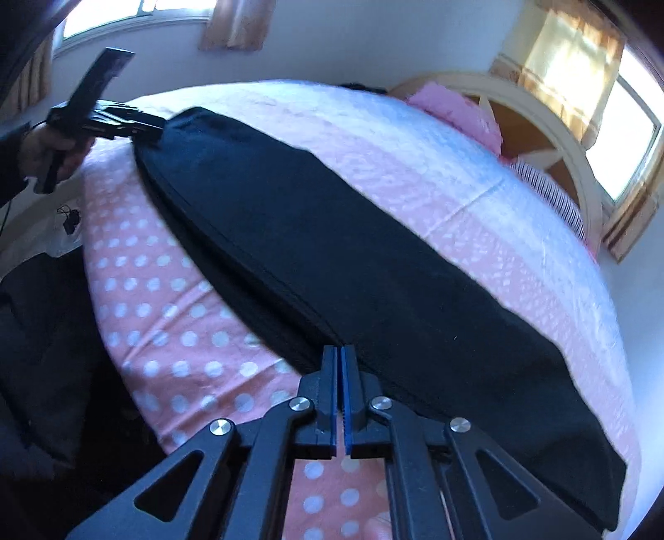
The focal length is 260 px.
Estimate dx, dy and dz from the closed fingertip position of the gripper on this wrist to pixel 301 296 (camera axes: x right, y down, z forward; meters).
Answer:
(-0.020, -0.031, 0.018)

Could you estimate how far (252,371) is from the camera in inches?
4.94

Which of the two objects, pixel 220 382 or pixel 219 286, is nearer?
pixel 220 382

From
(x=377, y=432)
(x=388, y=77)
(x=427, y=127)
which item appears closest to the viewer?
(x=377, y=432)

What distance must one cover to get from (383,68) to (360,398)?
2247 millimetres

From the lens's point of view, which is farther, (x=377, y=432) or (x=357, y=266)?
(x=357, y=266)

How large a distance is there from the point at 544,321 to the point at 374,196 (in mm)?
267

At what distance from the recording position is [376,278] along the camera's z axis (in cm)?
17.0

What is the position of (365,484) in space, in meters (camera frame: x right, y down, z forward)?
(0.016, 0.103, 0.103)

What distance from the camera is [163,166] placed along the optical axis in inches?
7.63

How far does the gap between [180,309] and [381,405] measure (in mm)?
125

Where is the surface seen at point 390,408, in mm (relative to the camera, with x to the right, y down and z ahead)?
(18, 39, 74)

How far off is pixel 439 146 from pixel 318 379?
0.733 metres

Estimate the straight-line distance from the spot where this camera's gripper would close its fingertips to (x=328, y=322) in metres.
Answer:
0.021

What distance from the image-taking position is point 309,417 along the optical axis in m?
0.073

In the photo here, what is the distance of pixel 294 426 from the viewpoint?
0.069 m

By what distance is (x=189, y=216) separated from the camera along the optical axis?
0.164 meters

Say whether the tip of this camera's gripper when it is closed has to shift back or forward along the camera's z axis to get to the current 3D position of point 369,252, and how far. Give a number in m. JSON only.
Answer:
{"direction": "forward", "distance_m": 0.056}

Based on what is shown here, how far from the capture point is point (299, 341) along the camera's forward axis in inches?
5.49

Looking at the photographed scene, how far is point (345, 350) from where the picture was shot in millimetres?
113

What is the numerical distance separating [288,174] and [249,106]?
12.92 inches

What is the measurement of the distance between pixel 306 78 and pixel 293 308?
197.0 cm

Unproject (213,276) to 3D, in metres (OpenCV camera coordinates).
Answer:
(-0.078, -0.006, 0.153)

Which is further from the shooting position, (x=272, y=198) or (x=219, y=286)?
(x=272, y=198)

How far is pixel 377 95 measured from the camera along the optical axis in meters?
0.989

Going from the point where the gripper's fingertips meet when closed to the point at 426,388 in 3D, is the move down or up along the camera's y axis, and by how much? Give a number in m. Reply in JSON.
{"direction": "down", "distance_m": 0.022}

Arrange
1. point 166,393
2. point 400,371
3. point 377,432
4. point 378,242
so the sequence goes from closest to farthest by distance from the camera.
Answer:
point 377,432
point 166,393
point 400,371
point 378,242
